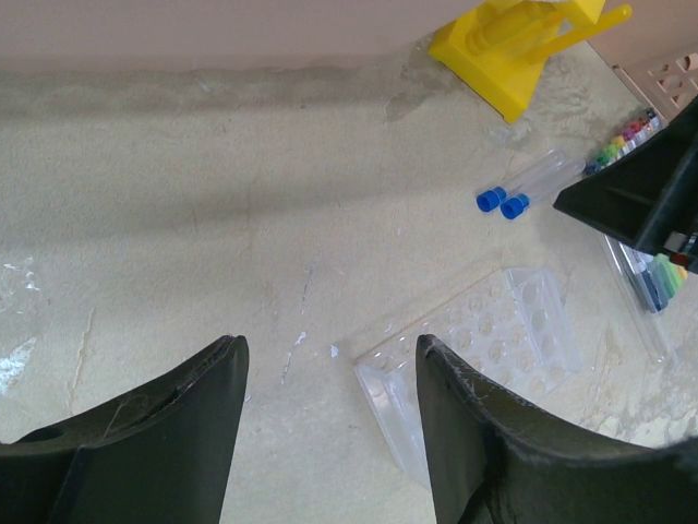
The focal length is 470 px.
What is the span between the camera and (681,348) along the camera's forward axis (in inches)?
16.28

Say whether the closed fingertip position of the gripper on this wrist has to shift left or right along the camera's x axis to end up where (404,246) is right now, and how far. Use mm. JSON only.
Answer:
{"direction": "right", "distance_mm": 39}

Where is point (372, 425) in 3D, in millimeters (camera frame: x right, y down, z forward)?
(14, 97, 278)

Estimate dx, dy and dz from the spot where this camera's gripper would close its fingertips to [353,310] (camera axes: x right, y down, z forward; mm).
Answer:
(9, 2, 124)

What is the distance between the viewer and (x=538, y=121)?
335 millimetres

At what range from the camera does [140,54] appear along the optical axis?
0.646 feet

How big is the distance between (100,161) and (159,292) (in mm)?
66

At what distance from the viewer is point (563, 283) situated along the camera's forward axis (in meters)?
0.347

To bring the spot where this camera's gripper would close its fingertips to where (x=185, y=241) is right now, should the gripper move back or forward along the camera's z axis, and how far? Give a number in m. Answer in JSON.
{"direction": "forward", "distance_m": 0.084}

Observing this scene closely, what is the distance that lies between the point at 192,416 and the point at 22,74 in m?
0.189

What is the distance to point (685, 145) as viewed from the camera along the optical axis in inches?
9.09

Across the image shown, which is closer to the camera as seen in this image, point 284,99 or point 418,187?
point 284,99

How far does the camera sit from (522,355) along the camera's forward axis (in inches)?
12.97

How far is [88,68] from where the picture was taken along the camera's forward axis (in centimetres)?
20.6

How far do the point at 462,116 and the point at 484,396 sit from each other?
0.250 m

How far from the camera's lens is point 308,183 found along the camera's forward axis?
260 millimetres

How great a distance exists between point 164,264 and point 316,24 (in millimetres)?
129

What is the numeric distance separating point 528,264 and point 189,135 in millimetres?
238

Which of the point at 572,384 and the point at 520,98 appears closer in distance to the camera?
the point at 520,98

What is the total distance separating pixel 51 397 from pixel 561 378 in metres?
0.324

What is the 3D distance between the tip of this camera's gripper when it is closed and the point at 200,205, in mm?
123

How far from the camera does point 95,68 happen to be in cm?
20.7

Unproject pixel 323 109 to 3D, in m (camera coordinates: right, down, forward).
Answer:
(-0.014, -0.085, 0.263)

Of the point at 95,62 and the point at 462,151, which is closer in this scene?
the point at 95,62

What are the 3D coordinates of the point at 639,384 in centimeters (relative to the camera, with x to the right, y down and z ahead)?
(24.6, 10.4, 38.8)

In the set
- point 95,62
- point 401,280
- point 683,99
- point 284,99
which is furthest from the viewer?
point 683,99

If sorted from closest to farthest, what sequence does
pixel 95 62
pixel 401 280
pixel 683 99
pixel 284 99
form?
pixel 95 62
pixel 284 99
pixel 401 280
pixel 683 99
